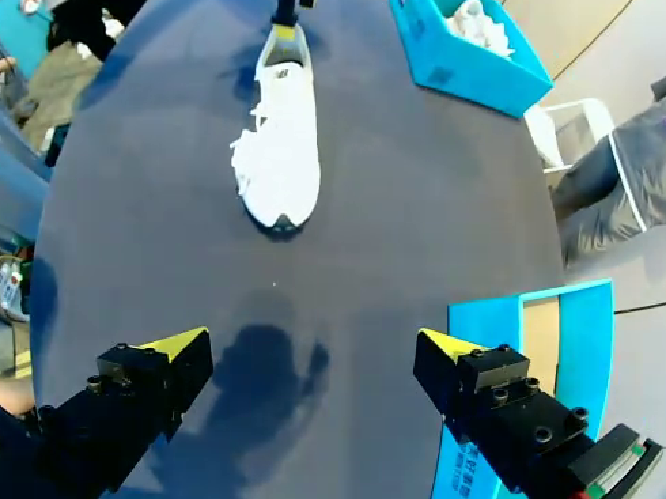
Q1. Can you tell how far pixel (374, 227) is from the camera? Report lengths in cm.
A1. Pixel (374, 227) appears at a camera distance of 38.9 cm.

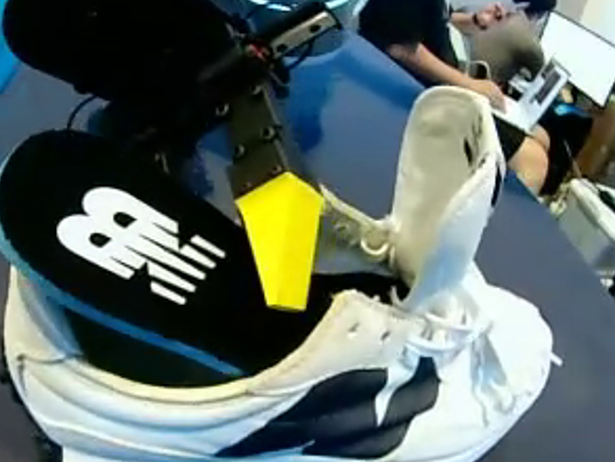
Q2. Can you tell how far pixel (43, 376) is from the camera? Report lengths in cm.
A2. Pixel (43, 376) appears at a camera distance of 12.1 cm.

